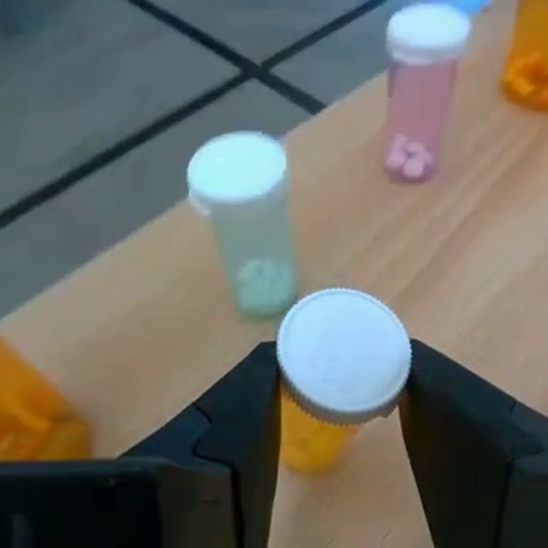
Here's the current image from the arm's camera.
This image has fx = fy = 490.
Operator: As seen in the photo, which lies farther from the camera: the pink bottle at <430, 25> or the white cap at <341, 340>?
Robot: Farther: the pink bottle
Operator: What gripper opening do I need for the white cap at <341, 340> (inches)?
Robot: Something like 1.0 inches.
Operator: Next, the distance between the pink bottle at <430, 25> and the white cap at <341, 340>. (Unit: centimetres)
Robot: Approximately 12.4 centimetres.
